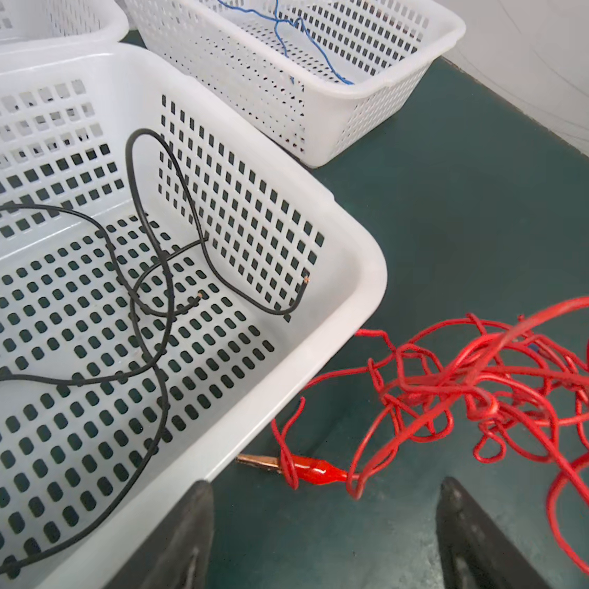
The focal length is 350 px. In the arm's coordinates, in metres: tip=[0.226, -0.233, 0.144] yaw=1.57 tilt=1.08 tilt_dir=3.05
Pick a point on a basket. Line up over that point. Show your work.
Basket: pixel (367, 263)
Going straight down, the gripper lands at: (277, 535)
Gap right in the image: about 0.032 m
Gap up in the image: about 0.111 m
Image right, in the arm's axes = (cos(yaw), sin(yaw)) = (cos(1.57), sin(1.57)) = (0.001, 1.000)
Image up, in the arm's axes = (-sin(yaw), cos(yaw)) = (-1.000, 0.001)
Move = gap right * image right + gap up * image up = 0.032 * (0.001, 1.000) + 0.111 * (-1.000, 0.001) = (-0.111, 0.032) m
Goal = tip + move = (0.226, -0.233) + (-0.111, 0.032) = (0.115, -0.201) m
Distance to move = sqrt((-0.111)^2 + 0.032^2) = 0.116 m
Lined up before the move (within 0.02 m)? 0.116 >= 0.02, so no
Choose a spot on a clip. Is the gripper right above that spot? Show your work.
Clip: pixel (316, 469)
Going straight down, the gripper lands at: (277, 535)
Gap right in the image: about 0.023 m
Gap up in the image: about 0.034 m
Image right, in the arm's axes = (cos(yaw), sin(yaw)) = (cos(1.57), sin(1.57)) = (0.001, 1.000)
Image up, in the arm's axes = (-sin(yaw), cos(yaw)) = (-1.000, 0.001)
Move = gap right * image right + gap up * image up = 0.023 * (0.001, 1.000) + 0.034 * (-1.000, 0.001) = (-0.034, 0.023) m
Goal = tip + move = (0.226, -0.233) + (-0.034, 0.023) = (0.192, -0.210) m
Distance to move = sqrt((-0.034)^2 + 0.023^2) = 0.041 m
Lined up (within 0.02 m)? 0.041 >= 0.02, so no
